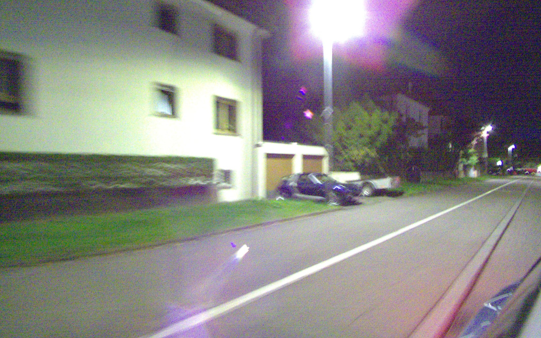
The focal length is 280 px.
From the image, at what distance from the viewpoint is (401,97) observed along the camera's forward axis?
24.6m

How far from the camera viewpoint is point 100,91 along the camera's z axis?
7.90 m

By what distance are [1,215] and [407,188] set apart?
15.2 m

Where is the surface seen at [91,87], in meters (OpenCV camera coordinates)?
(-5.00, -2.19, 7.75)

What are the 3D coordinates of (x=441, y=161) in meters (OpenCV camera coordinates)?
(16.51, -0.65, 27.27)

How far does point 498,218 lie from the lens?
26.0 feet

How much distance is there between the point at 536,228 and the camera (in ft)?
22.4

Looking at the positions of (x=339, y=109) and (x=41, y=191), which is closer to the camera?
(x=41, y=191)

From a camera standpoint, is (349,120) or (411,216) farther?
(349,120)

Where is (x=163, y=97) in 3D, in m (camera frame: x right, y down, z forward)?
(-3.68, -2.35, 9.60)

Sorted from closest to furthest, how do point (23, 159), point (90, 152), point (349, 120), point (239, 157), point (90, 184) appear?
1. point (23, 159)
2. point (90, 184)
3. point (90, 152)
4. point (239, 157)
5. point (349, 120)

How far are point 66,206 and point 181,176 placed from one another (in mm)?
2810

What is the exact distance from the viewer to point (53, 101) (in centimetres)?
715

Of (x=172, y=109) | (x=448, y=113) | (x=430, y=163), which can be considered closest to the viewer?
(x=172, y=109)

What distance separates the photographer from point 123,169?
697 cm

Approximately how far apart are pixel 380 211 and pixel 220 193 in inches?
196

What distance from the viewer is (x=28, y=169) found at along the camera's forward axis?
5.81 m

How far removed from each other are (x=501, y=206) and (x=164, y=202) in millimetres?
11498

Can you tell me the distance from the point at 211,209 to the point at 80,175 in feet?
10.1

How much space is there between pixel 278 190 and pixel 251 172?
1367mm

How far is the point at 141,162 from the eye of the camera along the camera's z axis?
7.32 metres

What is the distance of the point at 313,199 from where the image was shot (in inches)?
383
